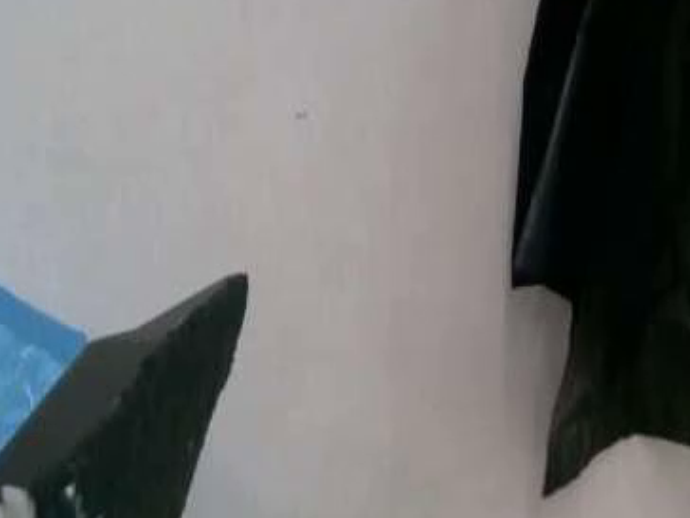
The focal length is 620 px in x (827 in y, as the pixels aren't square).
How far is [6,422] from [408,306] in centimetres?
25.5

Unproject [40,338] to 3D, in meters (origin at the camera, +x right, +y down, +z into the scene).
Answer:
(-0.193, 0.039, 0.428)

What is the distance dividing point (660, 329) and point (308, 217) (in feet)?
0.87

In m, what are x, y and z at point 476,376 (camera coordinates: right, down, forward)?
(0.101, 0.066, 0.454)

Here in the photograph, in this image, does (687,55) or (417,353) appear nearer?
(687,55)

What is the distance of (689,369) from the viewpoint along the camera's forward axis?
0.43m

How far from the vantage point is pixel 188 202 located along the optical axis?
1.400ft

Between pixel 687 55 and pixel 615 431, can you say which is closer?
pixel 687 55

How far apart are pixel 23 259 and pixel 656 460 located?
481mm

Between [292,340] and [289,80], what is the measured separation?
0.442ft

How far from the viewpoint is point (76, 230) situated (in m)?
0.43

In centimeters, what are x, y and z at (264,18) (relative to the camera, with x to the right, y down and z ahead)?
(-4.7, -11.2, 40.1)

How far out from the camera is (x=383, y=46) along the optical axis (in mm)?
404

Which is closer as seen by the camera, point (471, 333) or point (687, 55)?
point (687, 55)

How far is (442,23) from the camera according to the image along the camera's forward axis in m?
0.40

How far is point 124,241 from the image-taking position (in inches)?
17.02

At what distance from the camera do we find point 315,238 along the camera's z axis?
1.417ft

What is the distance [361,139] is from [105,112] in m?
0.16

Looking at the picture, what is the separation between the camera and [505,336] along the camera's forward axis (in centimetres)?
44.7

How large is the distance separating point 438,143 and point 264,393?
183 millimetres

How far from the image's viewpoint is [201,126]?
1.365 feet
